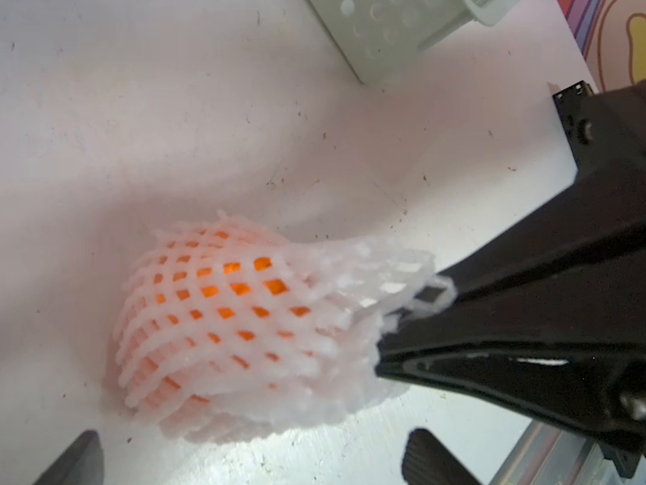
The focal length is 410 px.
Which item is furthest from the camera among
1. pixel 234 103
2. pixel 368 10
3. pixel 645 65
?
pixel 645 65

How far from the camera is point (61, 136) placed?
0.148m

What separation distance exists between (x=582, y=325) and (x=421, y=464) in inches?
1.74

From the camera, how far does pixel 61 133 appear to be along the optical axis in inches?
5.85

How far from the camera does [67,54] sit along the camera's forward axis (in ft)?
0.512

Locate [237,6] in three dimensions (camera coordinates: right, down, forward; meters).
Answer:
(-0.050, -0.129, 0.226)

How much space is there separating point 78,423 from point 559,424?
0.498ft

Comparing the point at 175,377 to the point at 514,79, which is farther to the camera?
the point at 514,79

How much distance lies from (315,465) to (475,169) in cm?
25.0

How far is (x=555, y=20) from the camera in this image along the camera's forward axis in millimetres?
553

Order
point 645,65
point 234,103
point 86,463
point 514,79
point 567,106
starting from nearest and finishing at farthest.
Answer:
1. point 86,463
2. point 234,103
3. point 514,79
4. point 567,106
5. point 645,65

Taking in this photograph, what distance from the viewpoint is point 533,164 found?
416 millimetres

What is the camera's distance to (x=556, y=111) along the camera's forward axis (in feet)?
1.585

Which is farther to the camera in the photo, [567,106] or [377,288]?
[567,106]

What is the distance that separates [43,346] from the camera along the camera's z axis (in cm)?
13.2

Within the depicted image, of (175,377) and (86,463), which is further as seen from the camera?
(175,377)

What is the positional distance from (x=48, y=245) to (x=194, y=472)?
3.98 inches

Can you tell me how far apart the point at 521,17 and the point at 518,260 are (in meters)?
0.480

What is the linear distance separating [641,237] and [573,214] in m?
0.013

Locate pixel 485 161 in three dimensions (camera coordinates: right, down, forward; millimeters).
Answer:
(130, -64, 361)

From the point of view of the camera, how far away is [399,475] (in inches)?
8.94

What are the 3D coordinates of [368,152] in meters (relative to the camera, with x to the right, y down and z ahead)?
(0.028, -0.056, 0.270)

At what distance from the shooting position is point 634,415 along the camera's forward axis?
0.121 m
